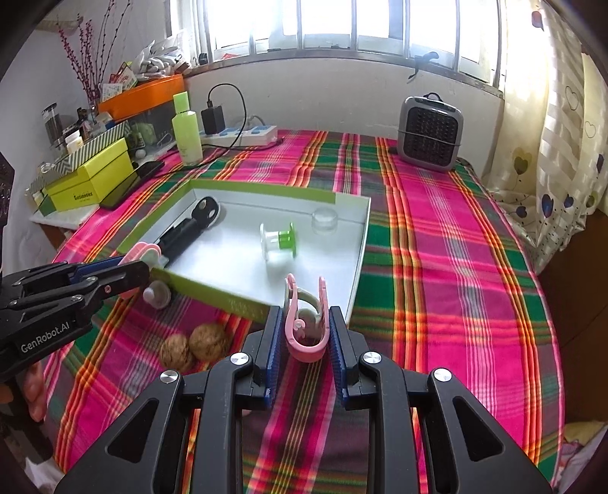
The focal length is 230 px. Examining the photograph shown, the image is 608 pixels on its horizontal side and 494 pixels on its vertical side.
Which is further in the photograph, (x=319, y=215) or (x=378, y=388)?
(x=319, y=215)

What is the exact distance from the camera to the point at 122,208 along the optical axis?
0.319 m

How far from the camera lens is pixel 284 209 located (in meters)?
0.275

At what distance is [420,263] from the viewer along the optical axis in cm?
21.4

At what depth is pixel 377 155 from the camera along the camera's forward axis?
0.406 metres

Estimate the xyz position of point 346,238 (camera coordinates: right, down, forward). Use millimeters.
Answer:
(46, -17, 240)

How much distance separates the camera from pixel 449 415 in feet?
0.144

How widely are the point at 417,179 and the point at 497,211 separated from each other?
0.515ft

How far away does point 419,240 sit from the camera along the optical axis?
0.239 m

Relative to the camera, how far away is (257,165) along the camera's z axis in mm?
371

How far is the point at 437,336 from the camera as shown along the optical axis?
0.161 meters

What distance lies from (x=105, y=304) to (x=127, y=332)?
0.197 ft

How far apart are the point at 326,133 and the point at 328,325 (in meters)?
0.505

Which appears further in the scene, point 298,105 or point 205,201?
point 298,105

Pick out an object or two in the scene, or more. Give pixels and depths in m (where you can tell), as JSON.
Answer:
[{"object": "shallow green-sided tray", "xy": [262, 196], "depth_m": 0.271}, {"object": "green-and-white spool", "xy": [279, 239], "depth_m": 0.210}, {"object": "small clear jar", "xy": [324, 220]}]

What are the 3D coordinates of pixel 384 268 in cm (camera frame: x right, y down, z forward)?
(7.9, 1.3, 21.3)

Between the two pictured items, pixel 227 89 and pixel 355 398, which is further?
pixel 227 89

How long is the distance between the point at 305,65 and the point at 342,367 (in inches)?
26.07
